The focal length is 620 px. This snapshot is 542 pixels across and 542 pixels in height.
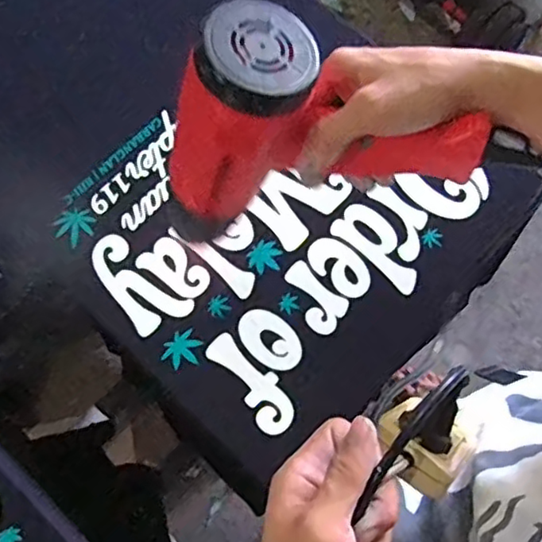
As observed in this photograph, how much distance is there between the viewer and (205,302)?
1.954 ft

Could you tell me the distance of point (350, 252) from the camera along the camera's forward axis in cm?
59.8

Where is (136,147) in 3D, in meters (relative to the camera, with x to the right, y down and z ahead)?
(-0.134, -0.127, 0.645)

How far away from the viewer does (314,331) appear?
580 mm

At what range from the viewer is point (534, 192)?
57.5 centimetres

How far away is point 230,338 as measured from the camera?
0.582 metres

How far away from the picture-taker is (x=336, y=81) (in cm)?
38.5

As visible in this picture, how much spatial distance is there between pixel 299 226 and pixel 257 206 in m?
0.047

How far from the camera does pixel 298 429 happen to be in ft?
1.820

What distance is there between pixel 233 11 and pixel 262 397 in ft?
1.114

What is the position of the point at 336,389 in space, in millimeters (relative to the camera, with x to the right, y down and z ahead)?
(62, 107, 563)

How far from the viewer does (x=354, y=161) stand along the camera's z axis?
41.2 centimetres

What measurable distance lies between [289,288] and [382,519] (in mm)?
290

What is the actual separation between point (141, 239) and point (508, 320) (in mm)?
1115

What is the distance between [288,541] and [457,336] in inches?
48.39

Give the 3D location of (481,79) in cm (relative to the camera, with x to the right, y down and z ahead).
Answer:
(12.7, -11.6, 35.6)

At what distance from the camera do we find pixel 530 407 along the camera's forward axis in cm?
49.7

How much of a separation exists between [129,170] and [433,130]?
1.159 ft
